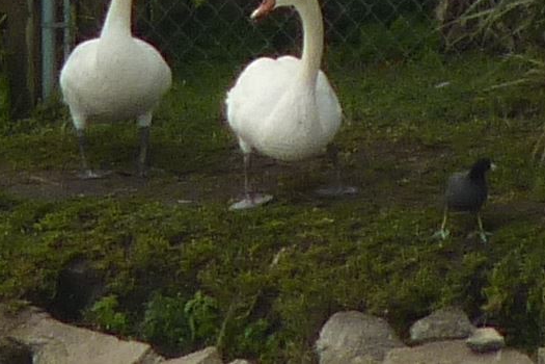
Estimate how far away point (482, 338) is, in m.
11.211
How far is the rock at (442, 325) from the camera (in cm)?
1150.0
